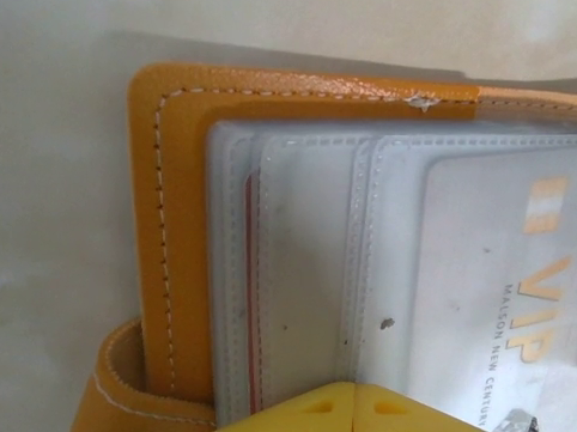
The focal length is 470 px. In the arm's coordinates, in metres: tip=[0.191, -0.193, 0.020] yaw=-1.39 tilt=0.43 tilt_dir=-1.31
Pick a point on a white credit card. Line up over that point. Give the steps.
White credit card: at (528, 233)
Spot straight below the gripper: (333, 375)
Offset right in the picture ≈ 0.036 m
Offset up in the picture ≈ 0.033 m
Picture right, in the arm's axes = (cos(yaw), sin(yaw)) = (cos(-1.39), sin(-1.39)) = (0.180, -0.984)
Picture up, in the arm's axes = (-sin(yaw), cos(yaw)) = (0.984, 0.180)
Move = offset right × picture right + offset up × picture up = 0.036 × (0.180, -0.984) + 0.033 × (0.984, 0.180) = (0.039, -0.029) m
Goal = tip + move = (0.191, -0.193) + (0.039, -0.029) = (0.230, -0.222) m
Length of the move = √(0.039² + (-0.029)²) = 0.049 m
Lined up before the move (within 0.02 m)? 0.049 ≥ 0.02, so no
